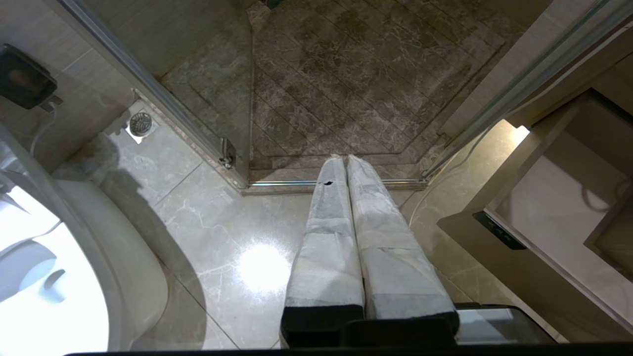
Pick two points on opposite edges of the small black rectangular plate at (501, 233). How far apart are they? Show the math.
Actual size ≈ 9.9 cm
Edge pixels: (476, 212), (520, 249)
Size in the image = sqrt((520 - 476)^2 + (249 - 212)^2) = 57 px
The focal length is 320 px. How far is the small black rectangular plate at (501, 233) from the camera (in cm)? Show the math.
Distance = focal length * actual size / size in the image = 320 * 9.9 / 57 = 55.6 cm
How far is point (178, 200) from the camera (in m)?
1.047
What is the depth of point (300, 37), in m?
1.170
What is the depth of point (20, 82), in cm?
78.1
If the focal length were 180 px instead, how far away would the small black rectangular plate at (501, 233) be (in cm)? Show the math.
Distance = focal length * actual size / size in the image = 180 * 9.9 / 57 = 31.3 cm
